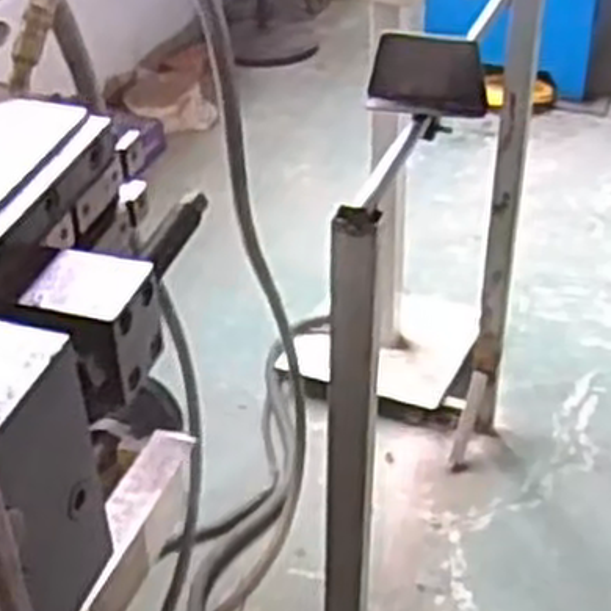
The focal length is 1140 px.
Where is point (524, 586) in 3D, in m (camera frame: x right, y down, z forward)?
(0.391, 0.502, 2.041)

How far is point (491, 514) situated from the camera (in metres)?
2.172

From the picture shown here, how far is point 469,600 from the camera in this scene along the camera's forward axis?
79.29 inches

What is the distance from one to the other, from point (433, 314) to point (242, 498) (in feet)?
2.169

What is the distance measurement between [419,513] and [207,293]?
2.287 ft

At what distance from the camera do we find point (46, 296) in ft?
1.936

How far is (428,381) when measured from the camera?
2520mm

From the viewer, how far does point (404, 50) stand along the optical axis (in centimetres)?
128.4

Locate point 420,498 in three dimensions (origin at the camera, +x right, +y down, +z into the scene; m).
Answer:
(0.224, 0.376, 2.220)

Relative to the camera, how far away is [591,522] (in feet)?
7.166

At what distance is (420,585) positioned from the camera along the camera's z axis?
204.1cm

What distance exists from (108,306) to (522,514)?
1713mm

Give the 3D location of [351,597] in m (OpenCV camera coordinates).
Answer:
(0.055, 0.349, 1.363)

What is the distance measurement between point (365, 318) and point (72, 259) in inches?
22.97

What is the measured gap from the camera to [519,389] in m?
2.498

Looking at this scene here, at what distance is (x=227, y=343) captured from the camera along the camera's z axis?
8.086ft
